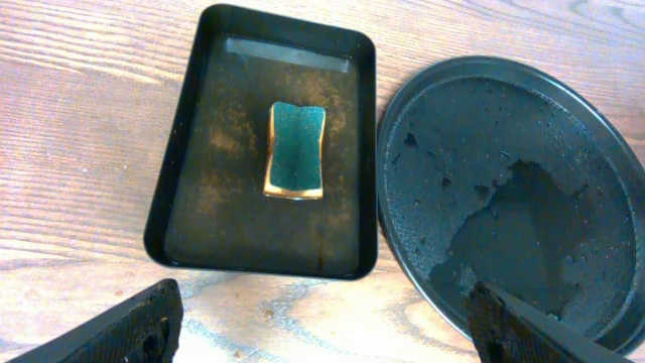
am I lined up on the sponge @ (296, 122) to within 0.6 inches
no

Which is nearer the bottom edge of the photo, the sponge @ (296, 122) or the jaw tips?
the jaw tips

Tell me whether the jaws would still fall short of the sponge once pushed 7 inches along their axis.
yes

